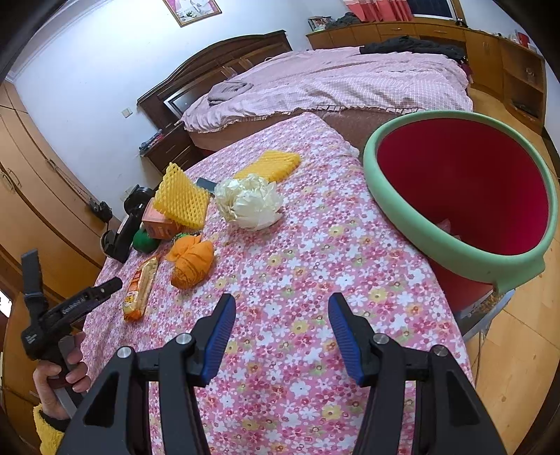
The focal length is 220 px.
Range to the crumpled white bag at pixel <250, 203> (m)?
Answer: roughly 0.201m
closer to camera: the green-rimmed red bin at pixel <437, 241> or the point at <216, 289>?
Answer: the green-rimmed red bin at pixel <437, 241>
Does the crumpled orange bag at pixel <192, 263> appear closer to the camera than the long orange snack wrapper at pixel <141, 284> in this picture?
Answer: yep
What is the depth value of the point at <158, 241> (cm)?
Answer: roughly 30.5cm
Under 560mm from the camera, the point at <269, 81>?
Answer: nope
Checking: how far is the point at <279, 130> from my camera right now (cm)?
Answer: roughly 37.0cm
